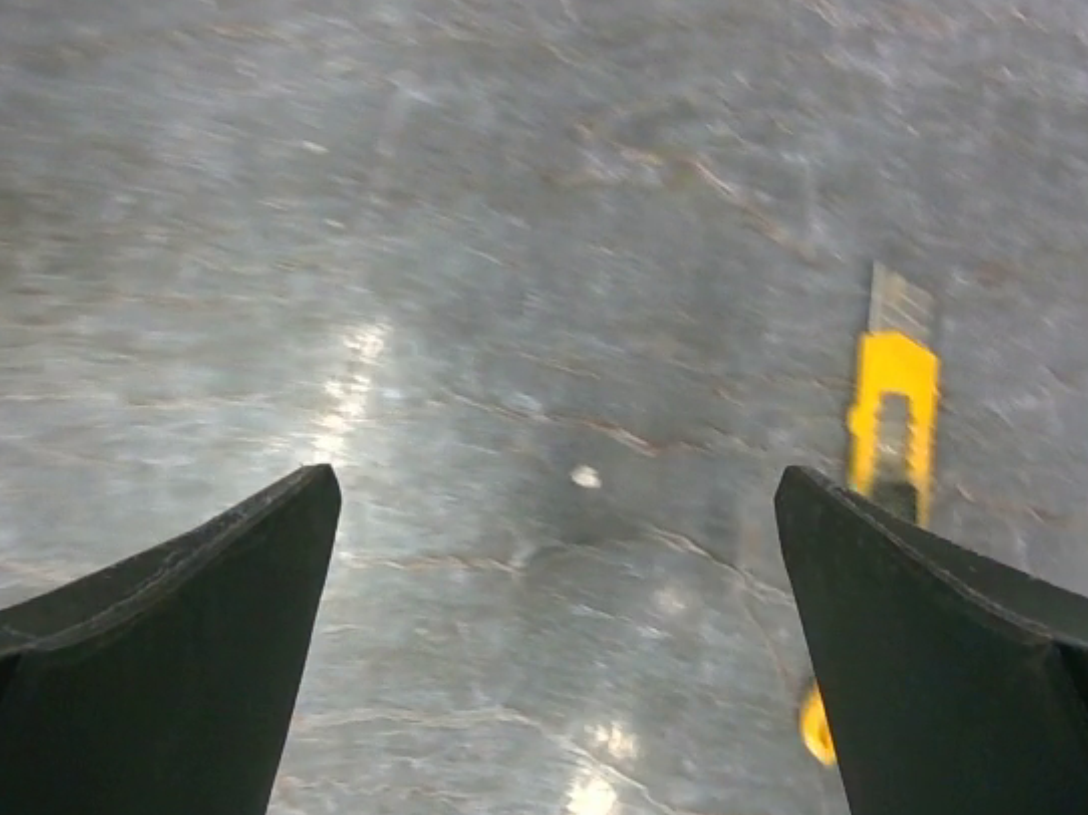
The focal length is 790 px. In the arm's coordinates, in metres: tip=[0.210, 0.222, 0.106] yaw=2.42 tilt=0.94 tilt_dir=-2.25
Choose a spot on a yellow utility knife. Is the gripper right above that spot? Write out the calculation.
Yellow utility knife: at (896, 382)
Going straight down, the gripper lands at: (572, 464)
Offset right in the image ≈ 0.097 m
Offset up in the image ≈ 0.024 m
Image right, in the arm's axes = (cos(yaw), sin(yaw)) = (cos(2.42), sin(2.42)) = (-0.751, 0.661)
Image up, in the arm's axes = (-sin(yaw), cos(yaw)) = (-0.661, -0.751)
Move = offset right * image right + offset up * image up = 0.097 * (-0.751, 0.661) + 0.024 * (-0.661, -0.751) = (-0.089, 0.046) m
Target = tip + move = (0.210, 0.222) + (-0.089, 0.046) = (0.121, 0.268) m
Length of the move = sqrt((-0.089)^2 + 0.046^2) = 0.100 m
Lined up (within 0.02 m)? 0.100 >= 0.02, so no
